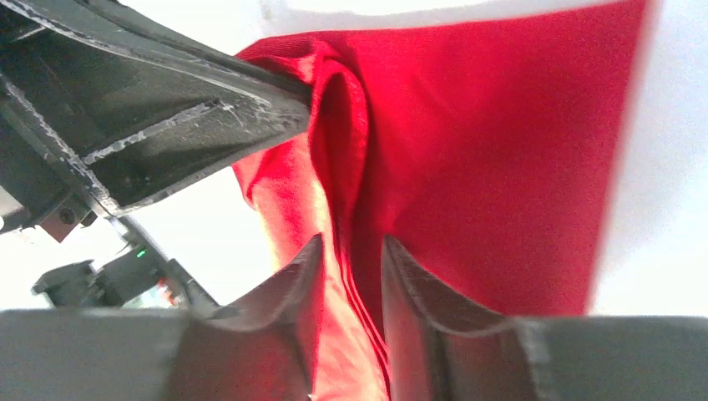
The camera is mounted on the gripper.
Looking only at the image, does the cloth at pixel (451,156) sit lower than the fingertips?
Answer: No.
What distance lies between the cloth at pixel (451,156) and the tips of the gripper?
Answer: The gap between the jaw tips and the cloth is about 6 centimetres.
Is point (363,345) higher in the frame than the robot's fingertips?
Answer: No.
